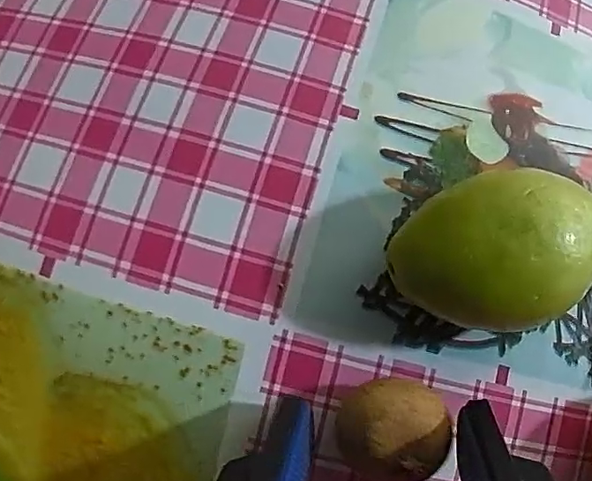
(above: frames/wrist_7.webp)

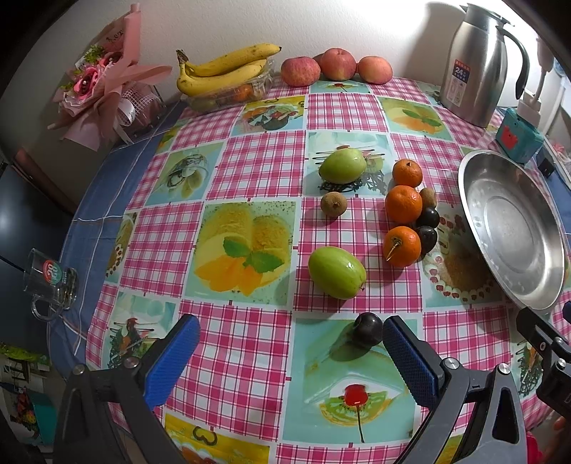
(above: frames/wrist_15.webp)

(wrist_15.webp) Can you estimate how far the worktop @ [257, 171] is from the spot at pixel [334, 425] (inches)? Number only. 11.6
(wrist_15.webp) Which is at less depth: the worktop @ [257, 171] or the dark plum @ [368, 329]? dark plum
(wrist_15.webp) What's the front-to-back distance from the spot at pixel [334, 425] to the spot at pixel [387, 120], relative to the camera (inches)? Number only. 5.4
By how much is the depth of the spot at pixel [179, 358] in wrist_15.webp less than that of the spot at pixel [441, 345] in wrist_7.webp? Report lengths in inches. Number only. 2.2
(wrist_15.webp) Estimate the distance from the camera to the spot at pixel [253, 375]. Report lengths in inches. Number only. 6.7
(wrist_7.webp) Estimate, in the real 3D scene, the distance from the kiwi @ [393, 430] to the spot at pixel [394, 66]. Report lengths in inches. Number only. 4.1
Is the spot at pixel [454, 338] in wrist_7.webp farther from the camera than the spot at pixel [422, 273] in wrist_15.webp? no
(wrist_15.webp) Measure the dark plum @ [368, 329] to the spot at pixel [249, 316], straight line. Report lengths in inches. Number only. 4.2
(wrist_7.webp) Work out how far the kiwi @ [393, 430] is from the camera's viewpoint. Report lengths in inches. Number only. 4.4
